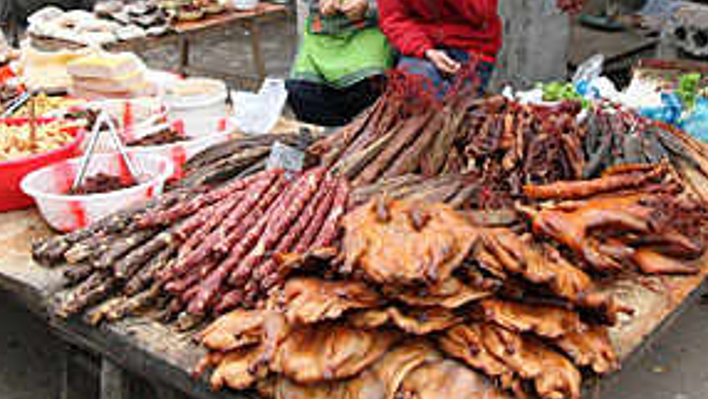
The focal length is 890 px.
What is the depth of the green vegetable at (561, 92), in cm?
397.7
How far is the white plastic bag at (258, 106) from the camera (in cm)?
387.1
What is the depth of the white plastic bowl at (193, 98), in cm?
405.1
